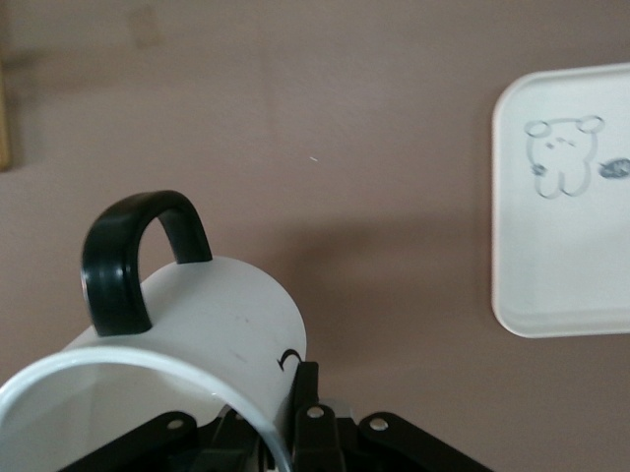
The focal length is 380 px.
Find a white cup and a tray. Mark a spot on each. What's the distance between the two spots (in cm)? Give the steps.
White cup: pixel (223, 343), depth ≈ 12.6 cm
Tray: pixel (561, 123), depth ≈ 30.4 cm
Gap across the image ≈ 26.1 cm
Depth gap = 30.4 − 12.6 = 17.8 cm
Distance = √(gap across the image² + depth gap²) = √(26.1² + 17.8²) = 31.6 cm
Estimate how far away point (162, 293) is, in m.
0.14
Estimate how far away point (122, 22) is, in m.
0.31
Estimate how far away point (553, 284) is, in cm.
33.1
